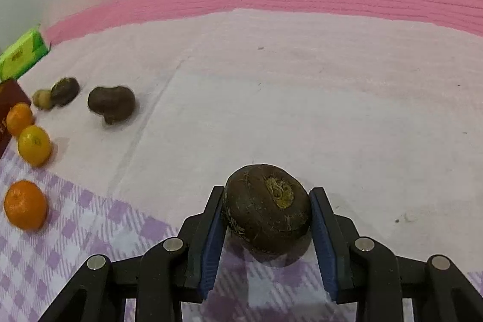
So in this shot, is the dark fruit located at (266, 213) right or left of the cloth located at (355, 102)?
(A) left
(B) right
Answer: A
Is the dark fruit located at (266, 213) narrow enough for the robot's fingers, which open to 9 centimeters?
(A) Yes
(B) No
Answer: A
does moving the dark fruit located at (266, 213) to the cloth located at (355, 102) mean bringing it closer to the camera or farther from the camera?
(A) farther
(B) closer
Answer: A
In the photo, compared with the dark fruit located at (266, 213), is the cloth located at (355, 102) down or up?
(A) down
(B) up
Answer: B
